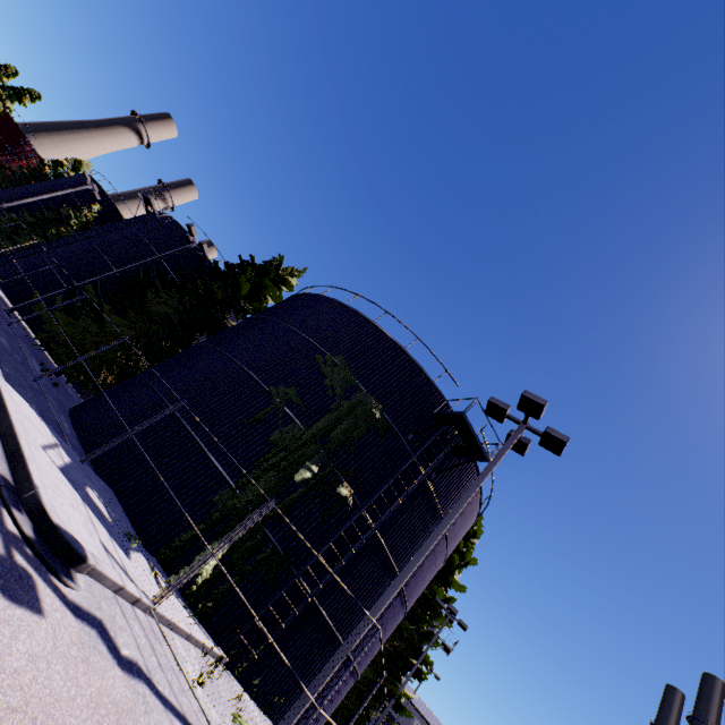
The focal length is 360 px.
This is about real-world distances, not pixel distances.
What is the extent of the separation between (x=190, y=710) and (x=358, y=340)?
13.0 m

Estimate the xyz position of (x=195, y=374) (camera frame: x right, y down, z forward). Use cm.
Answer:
(-702, 50, 1523)

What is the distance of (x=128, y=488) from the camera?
11.6 meters

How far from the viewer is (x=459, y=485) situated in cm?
1684

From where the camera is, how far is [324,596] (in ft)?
41.1

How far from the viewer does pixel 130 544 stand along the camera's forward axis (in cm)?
902

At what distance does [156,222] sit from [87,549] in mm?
30115

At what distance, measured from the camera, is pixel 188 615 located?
9.72 meters

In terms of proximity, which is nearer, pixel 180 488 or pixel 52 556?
pixel 52 556

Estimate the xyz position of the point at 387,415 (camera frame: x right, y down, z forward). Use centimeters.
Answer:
(107, 222, 1527)

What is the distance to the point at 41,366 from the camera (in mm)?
16422

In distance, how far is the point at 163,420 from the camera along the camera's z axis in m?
13.3

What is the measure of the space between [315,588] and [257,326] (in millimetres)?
11571

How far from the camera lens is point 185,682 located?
21.9 ft

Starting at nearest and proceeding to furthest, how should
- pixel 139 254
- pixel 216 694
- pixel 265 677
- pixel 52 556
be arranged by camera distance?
pixel 52 556 → pixel 216 694 → pixel 265 677 → pixel 139 254

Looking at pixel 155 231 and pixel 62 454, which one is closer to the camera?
pixel 62 454

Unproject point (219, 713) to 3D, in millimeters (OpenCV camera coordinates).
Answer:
(-2889, 7069, 7309)

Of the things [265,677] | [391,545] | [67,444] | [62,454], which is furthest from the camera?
[391,545]

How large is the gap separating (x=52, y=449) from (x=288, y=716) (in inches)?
288

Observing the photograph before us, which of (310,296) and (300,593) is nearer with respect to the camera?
(300,593)

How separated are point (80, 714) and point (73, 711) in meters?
0.14

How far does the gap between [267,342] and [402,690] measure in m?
23.0

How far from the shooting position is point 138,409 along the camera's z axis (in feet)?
45.3
